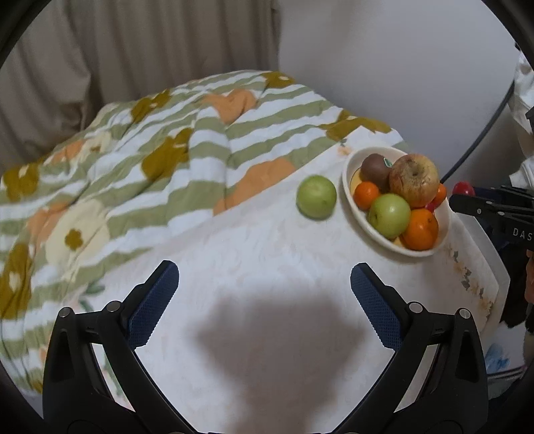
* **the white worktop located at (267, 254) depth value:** 23.5 cm
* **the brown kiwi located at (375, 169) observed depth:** 26.1 cm
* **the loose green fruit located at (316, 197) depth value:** 23.7 cm
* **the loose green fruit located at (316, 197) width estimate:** 5.0 cm
